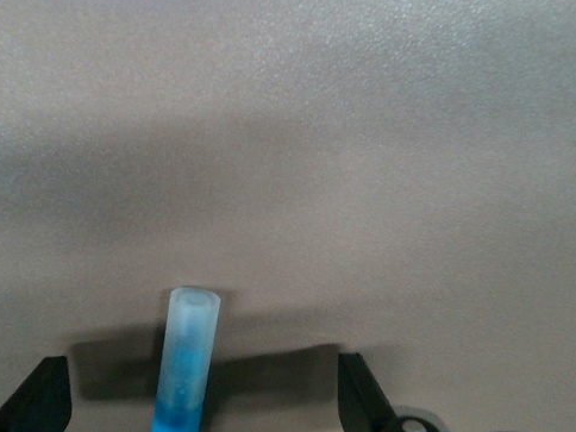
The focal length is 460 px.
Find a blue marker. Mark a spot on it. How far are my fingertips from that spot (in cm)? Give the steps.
Where the fingertips would meet: pixel (204, 363), depth ≈ 16.4 cm
Blue marker: pixel (185, 384), depth ≈ 13.9 cm
Forward = object depth - fingertip depth = 13.9 - 16.4 = -2.5 cm
Right of the fingertips ≈ -0.4 cm
Down from the fingertips ≈ -0.2 cm
Distance = sqrt(forward^2 + right^2 + down^2) = sqrt((-2.5)^2 + (-0.4)^2 + (-0.2)^2) = 2.5 cm
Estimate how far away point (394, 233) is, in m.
0.139
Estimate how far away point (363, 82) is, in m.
0.129
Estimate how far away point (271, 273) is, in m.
0.141
